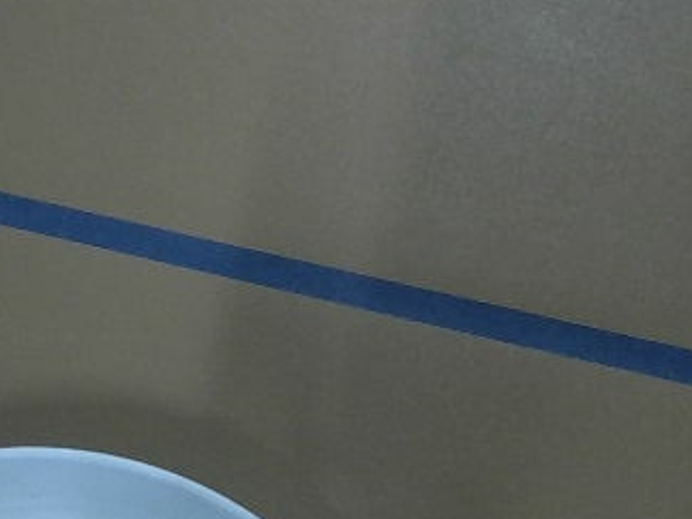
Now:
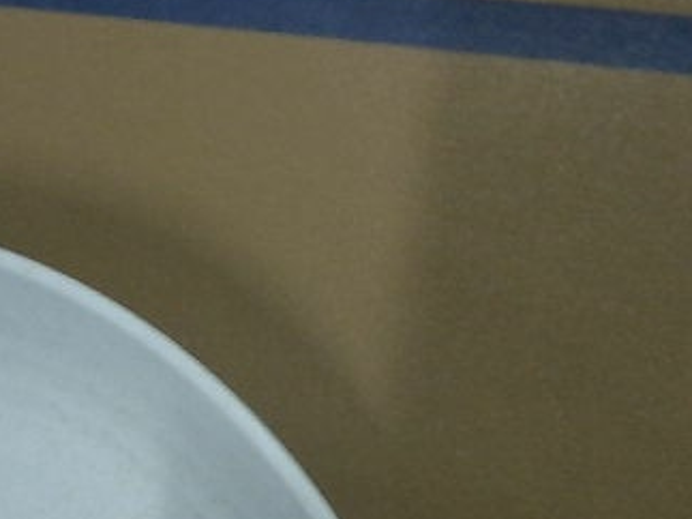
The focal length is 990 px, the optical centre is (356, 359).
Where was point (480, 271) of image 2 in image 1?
[439, 458]
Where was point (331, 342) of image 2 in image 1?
[346, 491]
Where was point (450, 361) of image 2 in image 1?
[417, 510]
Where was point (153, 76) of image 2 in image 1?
[247, 316]
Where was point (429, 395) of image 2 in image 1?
out of view
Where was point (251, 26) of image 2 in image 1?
[312, 294]
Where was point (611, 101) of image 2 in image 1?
[522, 366]
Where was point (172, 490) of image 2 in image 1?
out of view
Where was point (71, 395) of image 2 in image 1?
[190, 516]
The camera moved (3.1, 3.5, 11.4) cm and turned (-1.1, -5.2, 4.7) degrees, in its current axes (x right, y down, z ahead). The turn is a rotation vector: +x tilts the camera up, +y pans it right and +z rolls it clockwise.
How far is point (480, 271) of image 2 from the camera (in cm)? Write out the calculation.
In image 1: (439, 458)
Lens distortion: small
Corrected for the turn = (439, 458) rotated by (1.1, 5.2, -4.7) degrees = (537, 429)
Parallax in y = 429 - 271 = 158 px
Pixels from centre = 429 - 359 = 70 px
Depth = (focal length * move down - pixels from centre * move ahead) / parallax = (990 * 3.5 - 70 * 11.4) / 158 = (3465 - 798) / 158 = 2667 / 158 = 16.9 cm
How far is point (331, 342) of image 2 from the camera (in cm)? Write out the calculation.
In image 1: (346, 491)
Lens distortion: small
Corrected for the turn = (346, 491) rotated by (1.1, 5.2, -4.7) degrees = (446, 469)
Parallax in y = 469 - 342 = 127 px
Pixels from centre = 469 - 359 = 110 px
Depth = (focal length * move down - pixels from centre * move ahead) / parallax = (990 * 3.5 - 110 * 11.4) / 127 = (3465 - 1254) / 127 = 2211 / 127 = 17.4 cm
